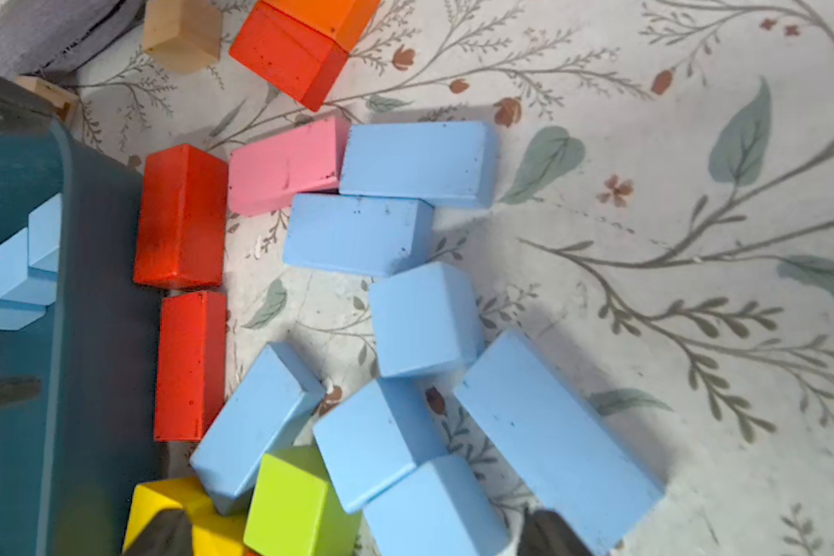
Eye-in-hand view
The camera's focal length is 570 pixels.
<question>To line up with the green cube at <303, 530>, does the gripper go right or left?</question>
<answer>Left.</answer>
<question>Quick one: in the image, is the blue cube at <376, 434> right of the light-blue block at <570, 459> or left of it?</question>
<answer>Left.</answer>
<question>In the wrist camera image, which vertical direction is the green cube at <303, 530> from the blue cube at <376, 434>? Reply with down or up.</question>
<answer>Down.</answer>
